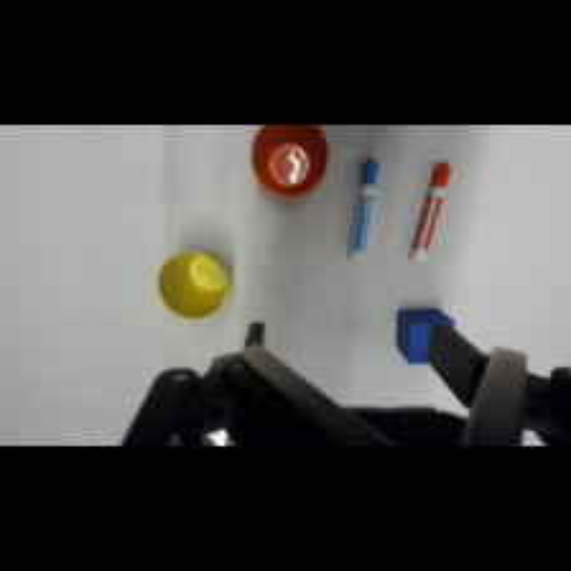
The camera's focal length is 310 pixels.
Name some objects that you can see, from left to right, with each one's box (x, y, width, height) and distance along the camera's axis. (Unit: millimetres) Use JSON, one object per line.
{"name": "yellow cup", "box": [158, 252, 71, 69], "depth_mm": 419}
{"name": "orange bowl", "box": [252, 125, 77, 74], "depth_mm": 381}
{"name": "blue marker", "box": [349, 158, 31, 102], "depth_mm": 383}
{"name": "blue cube", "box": [398, 308, 58, 57], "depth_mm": 382}
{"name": "red marker", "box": [410, 163, 41, 100], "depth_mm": 378}

